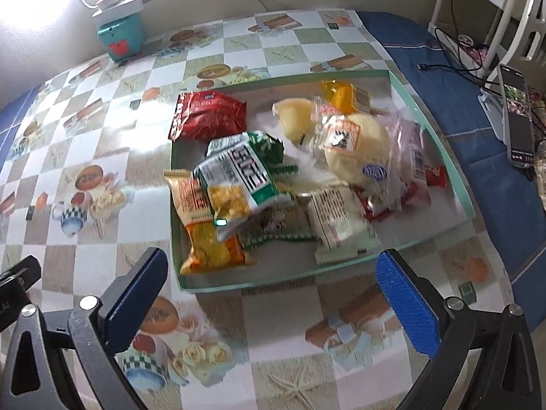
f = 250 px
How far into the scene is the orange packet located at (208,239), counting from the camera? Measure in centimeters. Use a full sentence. The camera sees the orange packet located at (208,239) at a depth of 19.6cm.
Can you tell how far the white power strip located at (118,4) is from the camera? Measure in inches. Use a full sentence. The distance between the lens and the white power strip located at (118,4) is 13.0in.
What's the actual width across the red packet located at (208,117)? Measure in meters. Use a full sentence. Edge to edge, the red packet located at (208,117) spans 0.086m.
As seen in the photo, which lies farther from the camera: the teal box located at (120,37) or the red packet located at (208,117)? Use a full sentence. Of the teal box located at (120,37) and the red packet located at (208,117), the more distant from the viewpoint is the teal box.
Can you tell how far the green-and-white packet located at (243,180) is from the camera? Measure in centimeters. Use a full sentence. The green-and-white packet located at (243,180) has a depth from the camera of 19.7cm.
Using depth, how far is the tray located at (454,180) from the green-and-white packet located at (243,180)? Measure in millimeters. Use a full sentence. The straight-line distance between the tray located at (454,180) and the green-and-white packet located at (243,180) is 230mm.
